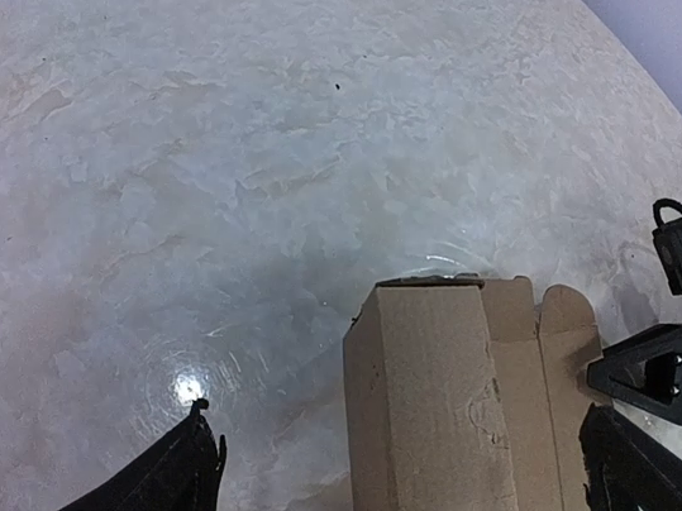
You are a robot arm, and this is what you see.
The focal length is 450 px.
Question: Robot, how far are your fingertips from the box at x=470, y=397? Tell me briefly.
Answer: Estimated at 87 millimetres.

